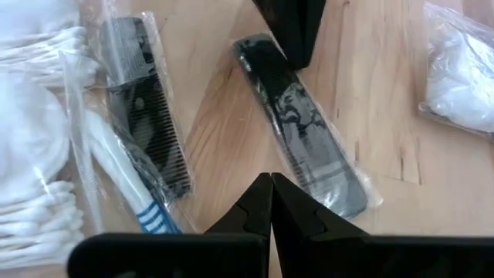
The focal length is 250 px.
How far does the thin black comb at (326, 177) extend at its longest, in inches? Number only. 5.0
